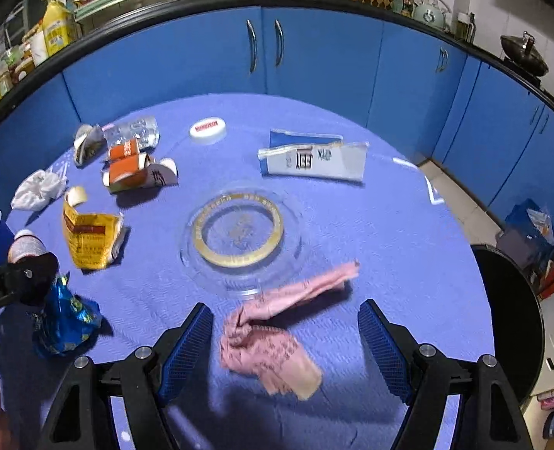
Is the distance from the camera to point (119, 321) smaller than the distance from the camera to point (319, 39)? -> Yes.
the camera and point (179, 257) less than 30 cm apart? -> Yes.
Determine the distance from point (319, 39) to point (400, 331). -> Around 56.9 cm.
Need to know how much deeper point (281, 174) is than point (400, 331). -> Around 10.9 cm.
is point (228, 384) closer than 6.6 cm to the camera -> No.
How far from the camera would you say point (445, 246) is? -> Around 14.3 cm.
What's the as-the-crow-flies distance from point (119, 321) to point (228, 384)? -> Around 7.8 cm.
